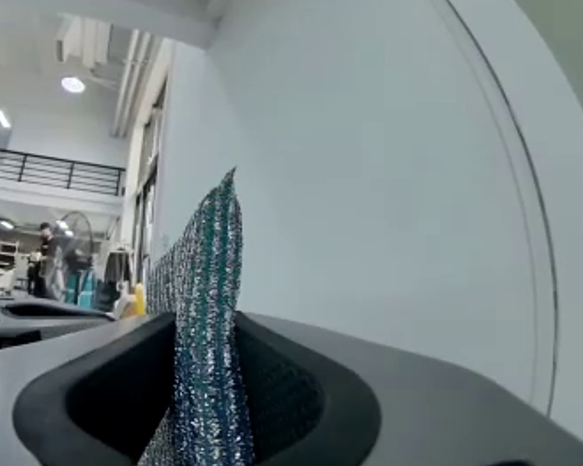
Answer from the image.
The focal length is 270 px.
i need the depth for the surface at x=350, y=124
approximately 58.7 cm
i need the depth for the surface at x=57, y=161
approximately 372.0 cm
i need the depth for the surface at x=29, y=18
approximately 186.3 cm
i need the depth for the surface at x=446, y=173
approximately 43.7 cm
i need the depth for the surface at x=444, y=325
approximately 43.0 cm
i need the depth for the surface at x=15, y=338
approximately 11.8 cm
